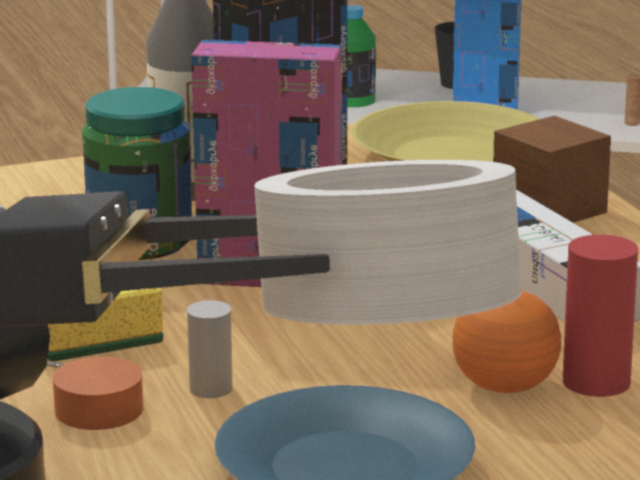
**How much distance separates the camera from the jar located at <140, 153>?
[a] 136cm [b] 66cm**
a

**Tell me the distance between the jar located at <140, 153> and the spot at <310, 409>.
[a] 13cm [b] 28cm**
b

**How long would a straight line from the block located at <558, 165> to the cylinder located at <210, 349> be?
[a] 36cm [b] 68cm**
a

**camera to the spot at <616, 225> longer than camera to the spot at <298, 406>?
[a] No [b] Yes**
b

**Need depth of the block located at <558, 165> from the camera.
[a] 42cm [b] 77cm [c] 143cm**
c

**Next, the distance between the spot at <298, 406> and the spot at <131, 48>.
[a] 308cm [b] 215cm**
a

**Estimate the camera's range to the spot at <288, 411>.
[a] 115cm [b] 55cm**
a

